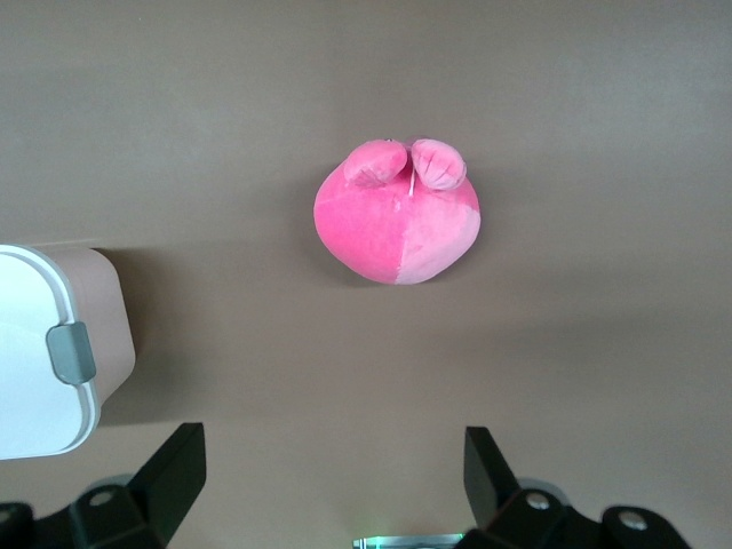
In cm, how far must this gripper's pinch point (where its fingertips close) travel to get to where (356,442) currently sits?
51.5

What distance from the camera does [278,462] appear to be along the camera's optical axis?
65.4 centimetres

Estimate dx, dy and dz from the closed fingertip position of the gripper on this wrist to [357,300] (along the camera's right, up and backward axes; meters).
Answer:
(-0.005, 0.027, -0.435)

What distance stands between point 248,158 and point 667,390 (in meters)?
0.658

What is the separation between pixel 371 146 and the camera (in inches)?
15.40

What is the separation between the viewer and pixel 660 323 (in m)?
0.601

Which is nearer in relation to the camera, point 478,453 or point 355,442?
point 478,453

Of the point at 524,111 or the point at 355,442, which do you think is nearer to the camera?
the point at 524,111

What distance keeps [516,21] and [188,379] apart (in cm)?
63.3

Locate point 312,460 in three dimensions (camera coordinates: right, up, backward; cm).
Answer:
(-8.3, -27.3, -65.3)

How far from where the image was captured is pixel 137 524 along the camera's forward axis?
0.101 metres

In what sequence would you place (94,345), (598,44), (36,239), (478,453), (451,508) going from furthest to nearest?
(451,508)
(36,239)
(598,44)
(94,345)
(478,453)

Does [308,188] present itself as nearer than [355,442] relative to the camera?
Yes

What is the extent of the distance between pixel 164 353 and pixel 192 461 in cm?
53.1

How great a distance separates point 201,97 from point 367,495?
0.602m

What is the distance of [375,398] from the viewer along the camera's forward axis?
2.068 ft

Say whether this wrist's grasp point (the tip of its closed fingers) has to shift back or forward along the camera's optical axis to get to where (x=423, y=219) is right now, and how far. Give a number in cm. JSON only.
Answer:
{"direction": "forward", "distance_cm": 27.6}

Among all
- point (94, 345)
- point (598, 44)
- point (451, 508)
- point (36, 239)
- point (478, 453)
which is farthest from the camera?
point (451, 508)

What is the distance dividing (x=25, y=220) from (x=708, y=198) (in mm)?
892

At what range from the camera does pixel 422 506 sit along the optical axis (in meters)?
0.668

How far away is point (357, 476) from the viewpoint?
2.159 ft

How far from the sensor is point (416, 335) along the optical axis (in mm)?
609

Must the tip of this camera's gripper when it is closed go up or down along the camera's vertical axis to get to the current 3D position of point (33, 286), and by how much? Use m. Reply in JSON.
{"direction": "up", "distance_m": 0.050}

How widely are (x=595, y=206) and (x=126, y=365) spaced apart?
2.129ft

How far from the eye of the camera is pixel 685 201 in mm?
566

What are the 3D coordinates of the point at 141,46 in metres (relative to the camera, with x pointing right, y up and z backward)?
(-0.277, 0.280, -0.533)

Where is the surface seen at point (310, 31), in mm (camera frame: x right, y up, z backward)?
(-70, 294, -528)
